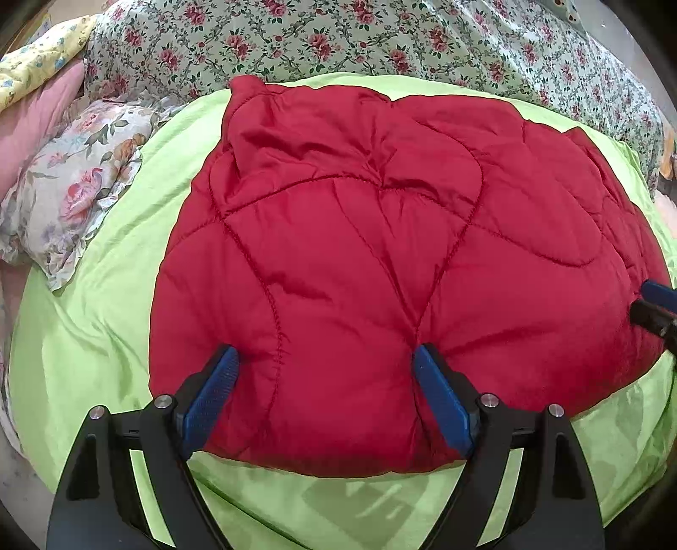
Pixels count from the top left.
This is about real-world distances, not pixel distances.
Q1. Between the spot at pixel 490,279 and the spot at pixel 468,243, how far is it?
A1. Around 2.2 centimetres.

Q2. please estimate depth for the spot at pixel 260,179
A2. Somewhere near 14.6 centimetres.

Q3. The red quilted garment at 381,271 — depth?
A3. The red quilted garment at 381,271 sits about 12.0 centimetres away.

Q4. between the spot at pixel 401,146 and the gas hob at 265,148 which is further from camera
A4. This photo doesn't show any gas hob.

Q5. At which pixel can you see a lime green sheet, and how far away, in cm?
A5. 106,305, 20.7 centimetres

